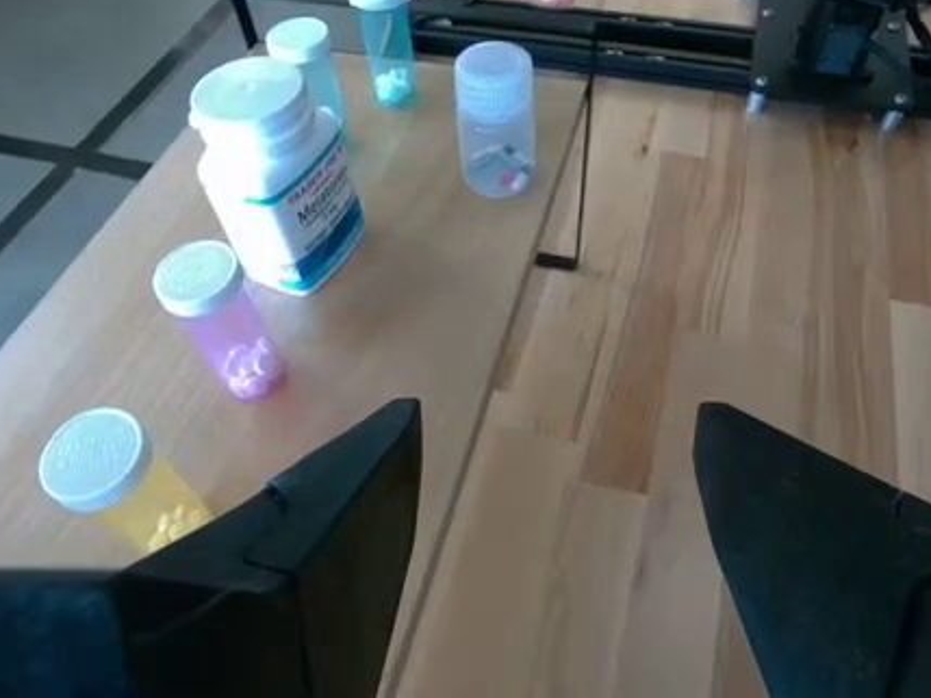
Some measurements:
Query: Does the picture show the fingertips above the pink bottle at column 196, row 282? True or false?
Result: false
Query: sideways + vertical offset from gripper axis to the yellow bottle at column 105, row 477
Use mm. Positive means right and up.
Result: (-113, -45)
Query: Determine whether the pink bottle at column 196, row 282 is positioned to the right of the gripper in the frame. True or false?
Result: false
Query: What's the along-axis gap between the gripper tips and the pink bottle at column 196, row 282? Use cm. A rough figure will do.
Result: 11
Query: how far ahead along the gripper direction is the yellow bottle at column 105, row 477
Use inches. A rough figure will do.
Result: 2
